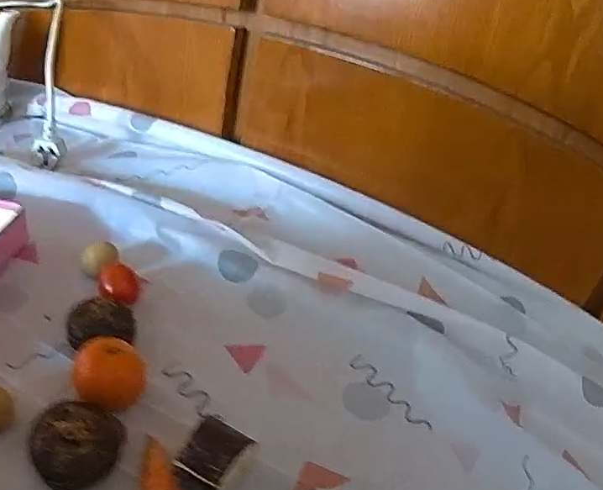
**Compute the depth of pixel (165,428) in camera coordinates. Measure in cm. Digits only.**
25.0

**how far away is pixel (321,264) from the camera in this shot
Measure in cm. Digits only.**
36.5

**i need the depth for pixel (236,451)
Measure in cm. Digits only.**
21.3

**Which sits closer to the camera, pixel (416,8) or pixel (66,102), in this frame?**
pixel (416,8)

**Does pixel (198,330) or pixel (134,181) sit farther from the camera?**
pixel (134,181)

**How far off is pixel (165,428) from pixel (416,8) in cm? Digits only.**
36.7

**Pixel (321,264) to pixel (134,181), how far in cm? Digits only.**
20.2

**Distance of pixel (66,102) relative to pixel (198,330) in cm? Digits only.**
37.9

